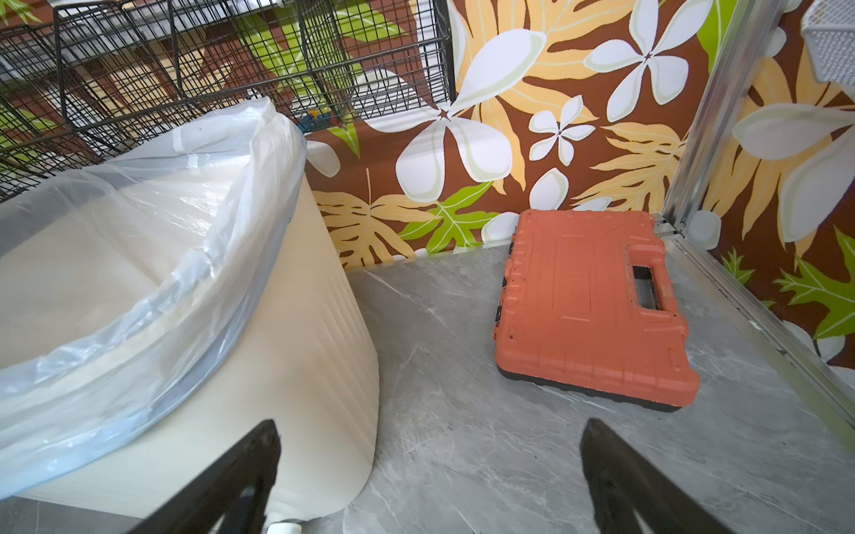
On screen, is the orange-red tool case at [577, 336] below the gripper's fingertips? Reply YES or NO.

NO

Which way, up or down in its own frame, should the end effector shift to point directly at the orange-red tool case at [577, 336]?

down

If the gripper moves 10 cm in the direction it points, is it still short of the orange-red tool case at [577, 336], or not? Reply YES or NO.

YES

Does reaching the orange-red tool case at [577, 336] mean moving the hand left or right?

right

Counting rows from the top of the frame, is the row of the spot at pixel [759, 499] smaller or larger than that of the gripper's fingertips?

larger

